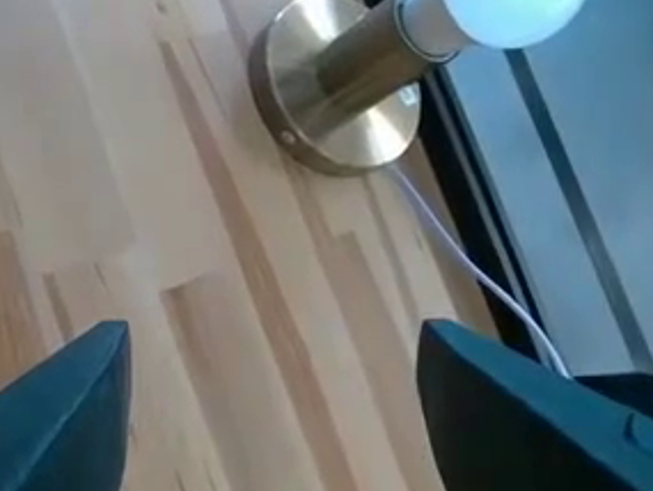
Prompt: Now determine: the point at (65,17) or the point at (303,230), which is farther from the camera?
a) the point at (65,17)
b) the point at (303,230)
Response: b)

Prompt: What's the distance from my viewpoint to the point at (496,260)?
a) 423 mm
b) 118 mm
c) 223 mm
d) 62 mm
Response: a)

Prompt: Less than 500 mm between the lens and the point at (170,92)?
a) No
b) Yes
Response: b)

Prompt: Can you see whether the point at (617,104) or the point at (447,384) is farther from the camera?
a) the point at (617,104)
b) the point at (447,384)
Response: a)

